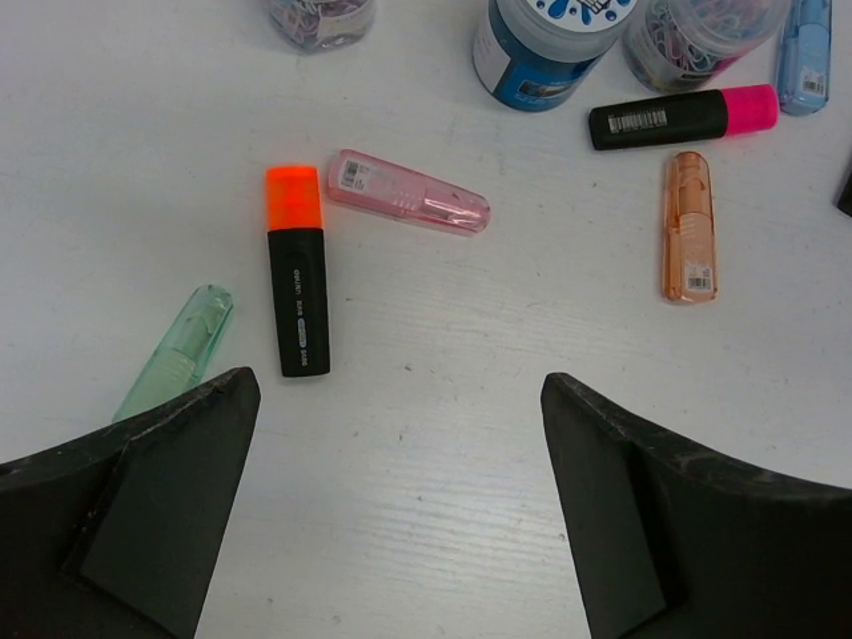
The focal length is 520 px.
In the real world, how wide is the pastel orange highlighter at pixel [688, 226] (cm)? approximately 2.6 cm
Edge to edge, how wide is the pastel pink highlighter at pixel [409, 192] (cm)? approximately 2.5 cm
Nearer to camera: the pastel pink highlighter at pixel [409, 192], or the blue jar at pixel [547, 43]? the blue jar
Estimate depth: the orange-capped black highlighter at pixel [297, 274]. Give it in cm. approximately 25.6 cm
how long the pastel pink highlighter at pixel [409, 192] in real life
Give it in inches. approximately 3.4 in
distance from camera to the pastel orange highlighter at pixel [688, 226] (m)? approximately 0.283 m
